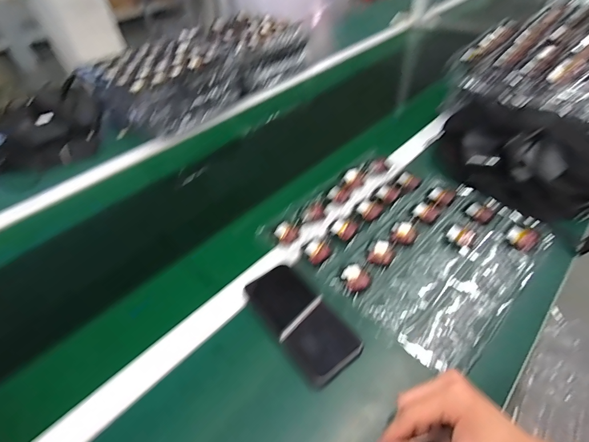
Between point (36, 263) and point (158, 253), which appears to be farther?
point (158, 253)

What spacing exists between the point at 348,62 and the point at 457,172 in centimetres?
77.7

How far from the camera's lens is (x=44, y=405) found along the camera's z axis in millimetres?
498

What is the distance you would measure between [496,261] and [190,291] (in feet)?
2.15

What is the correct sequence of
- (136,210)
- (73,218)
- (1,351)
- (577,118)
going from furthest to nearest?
(136,210) > (73,218) > (577,118) > (1,351)

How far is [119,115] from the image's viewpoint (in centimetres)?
80.2

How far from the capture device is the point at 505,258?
48.9 cm

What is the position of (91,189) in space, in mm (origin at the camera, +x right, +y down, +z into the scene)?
(-430, -67, 722)

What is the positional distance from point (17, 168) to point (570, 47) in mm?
1153

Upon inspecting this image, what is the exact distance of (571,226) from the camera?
523mm

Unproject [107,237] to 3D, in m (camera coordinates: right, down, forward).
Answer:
(-0.405, 0.035, 0.736)

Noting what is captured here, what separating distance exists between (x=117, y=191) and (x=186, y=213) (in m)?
0.17

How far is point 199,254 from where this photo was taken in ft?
2.87

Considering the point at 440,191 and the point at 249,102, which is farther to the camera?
the point at 249,102

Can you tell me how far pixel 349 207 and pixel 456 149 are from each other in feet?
0.80

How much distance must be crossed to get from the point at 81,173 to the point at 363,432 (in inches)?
28.68

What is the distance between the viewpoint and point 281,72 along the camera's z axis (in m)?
1.01

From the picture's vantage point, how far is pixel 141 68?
790 mm

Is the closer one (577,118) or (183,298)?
(577,118)

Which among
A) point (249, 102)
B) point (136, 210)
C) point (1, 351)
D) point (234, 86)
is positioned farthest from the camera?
point (249, 102)

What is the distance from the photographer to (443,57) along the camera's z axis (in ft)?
4.12

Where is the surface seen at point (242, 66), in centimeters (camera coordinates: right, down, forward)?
(-13.2, -39.6, 87.3)

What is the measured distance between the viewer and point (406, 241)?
515 mm
